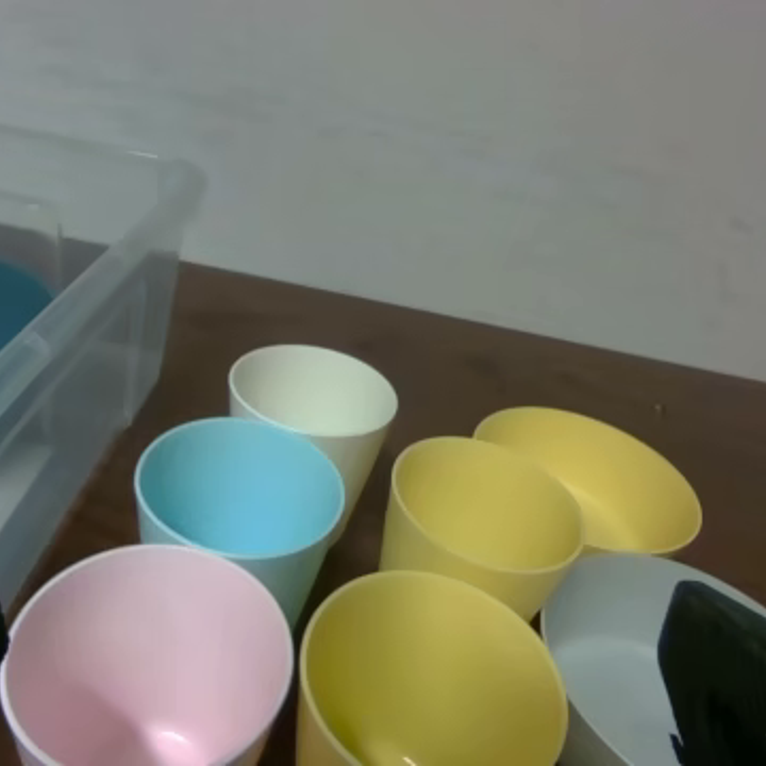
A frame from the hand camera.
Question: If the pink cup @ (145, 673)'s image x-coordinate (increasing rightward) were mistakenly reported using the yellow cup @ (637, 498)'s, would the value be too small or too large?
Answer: too large

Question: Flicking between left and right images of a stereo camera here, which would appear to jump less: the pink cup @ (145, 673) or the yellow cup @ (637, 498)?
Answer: the yellow cup

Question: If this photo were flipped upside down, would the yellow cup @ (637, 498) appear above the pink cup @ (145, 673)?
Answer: no

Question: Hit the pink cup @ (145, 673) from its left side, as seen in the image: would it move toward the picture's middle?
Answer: yes

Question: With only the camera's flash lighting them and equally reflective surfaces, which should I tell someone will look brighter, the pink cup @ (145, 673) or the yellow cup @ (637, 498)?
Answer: the pink cup

